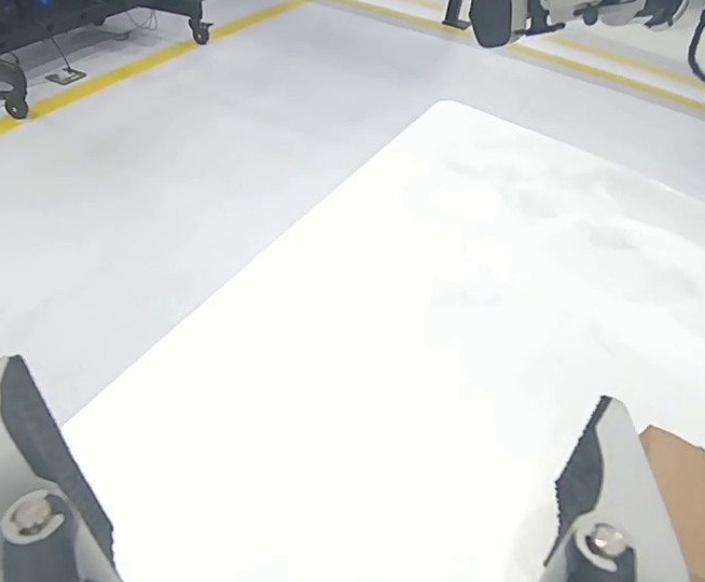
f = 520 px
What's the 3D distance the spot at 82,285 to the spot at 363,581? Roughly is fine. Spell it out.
one thousand two hundred three millimetres
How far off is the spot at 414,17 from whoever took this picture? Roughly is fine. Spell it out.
three thousand one hundred twenty-three millimetres
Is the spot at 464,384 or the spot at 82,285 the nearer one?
the spot at 464,384
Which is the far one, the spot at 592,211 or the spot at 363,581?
the spot at 592,211
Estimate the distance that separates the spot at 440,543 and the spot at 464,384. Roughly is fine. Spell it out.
one hundred thirty millimetres
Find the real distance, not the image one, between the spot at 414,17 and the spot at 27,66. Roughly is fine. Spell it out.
two thousand twenty-five millimetres
